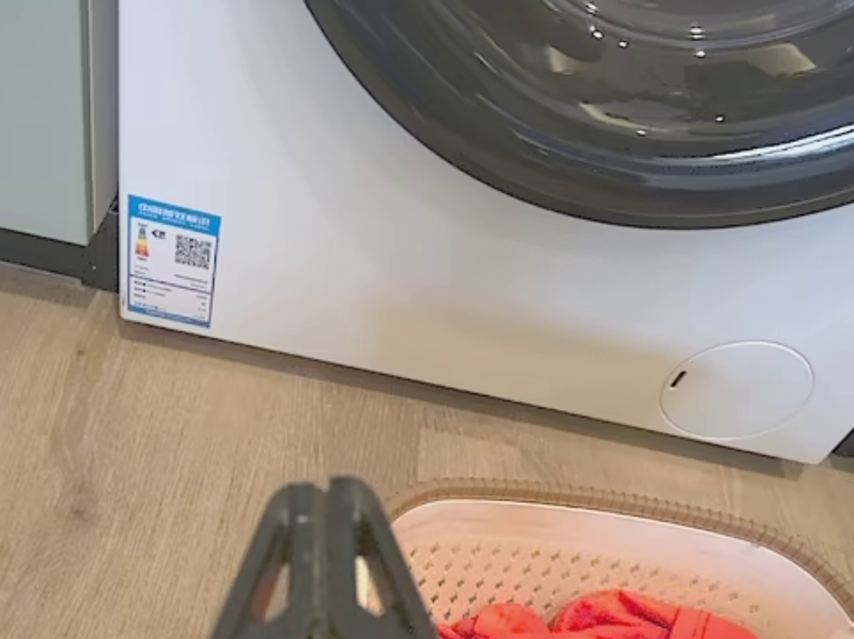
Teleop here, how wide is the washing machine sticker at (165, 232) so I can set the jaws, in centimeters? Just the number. 6.6
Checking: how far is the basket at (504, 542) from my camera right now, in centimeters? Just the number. 52.0
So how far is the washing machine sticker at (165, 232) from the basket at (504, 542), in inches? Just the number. 12.9
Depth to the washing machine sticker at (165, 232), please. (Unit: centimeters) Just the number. 63.8
